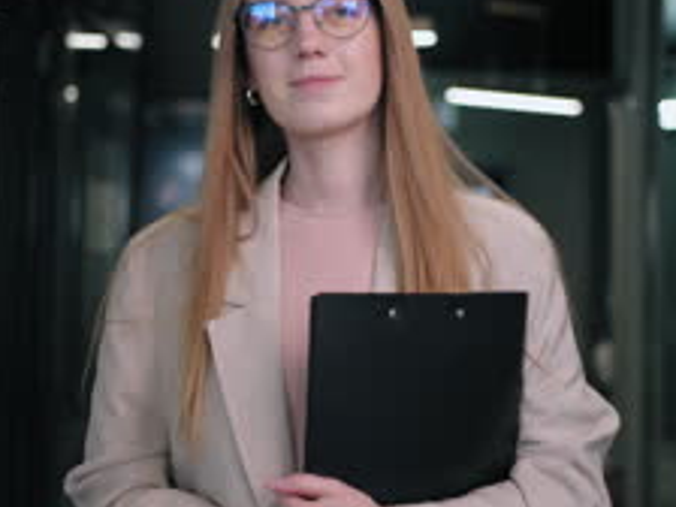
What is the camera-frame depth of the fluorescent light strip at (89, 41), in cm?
449.6
